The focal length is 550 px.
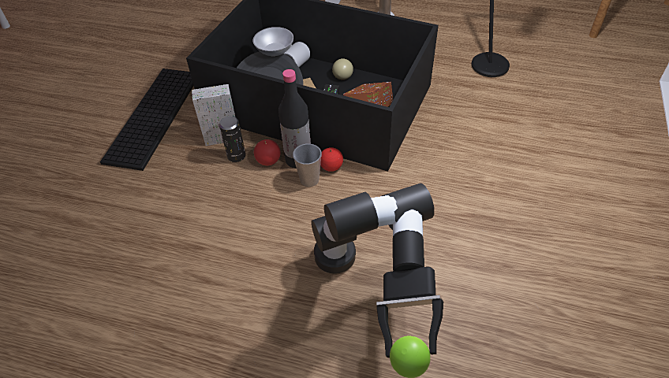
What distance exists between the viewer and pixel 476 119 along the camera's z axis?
165.6 cm

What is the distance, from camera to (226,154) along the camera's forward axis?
1558 mm

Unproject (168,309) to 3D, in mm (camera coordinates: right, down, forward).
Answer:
(-381, 278, 1271)

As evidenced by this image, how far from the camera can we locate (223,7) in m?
2.09

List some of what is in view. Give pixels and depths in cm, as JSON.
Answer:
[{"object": "bottle", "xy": [293, 118], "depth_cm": 140.4}, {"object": "can", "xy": [232, 138], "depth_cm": 149.3}, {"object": "box", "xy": [212, 110], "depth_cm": 152.2}, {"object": "cup", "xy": [308, 170], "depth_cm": 143.8}]

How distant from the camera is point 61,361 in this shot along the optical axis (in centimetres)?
119.8

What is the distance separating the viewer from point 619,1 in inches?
80.58

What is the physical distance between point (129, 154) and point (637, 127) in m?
1.47

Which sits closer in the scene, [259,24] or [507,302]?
[507,302]

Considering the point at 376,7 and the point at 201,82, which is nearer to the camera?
the point at 201,82

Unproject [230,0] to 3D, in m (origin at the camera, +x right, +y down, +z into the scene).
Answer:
(-0.398, -0.725, 2.125)

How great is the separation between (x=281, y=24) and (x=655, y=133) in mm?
1183

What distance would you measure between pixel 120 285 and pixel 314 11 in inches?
38.94

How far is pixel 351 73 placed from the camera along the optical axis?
5.780ft

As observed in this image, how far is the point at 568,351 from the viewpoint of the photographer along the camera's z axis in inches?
46.46

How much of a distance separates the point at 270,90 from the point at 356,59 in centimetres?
42.3

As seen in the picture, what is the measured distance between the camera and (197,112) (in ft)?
4.97

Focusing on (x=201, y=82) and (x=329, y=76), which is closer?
(x=201, y=82)
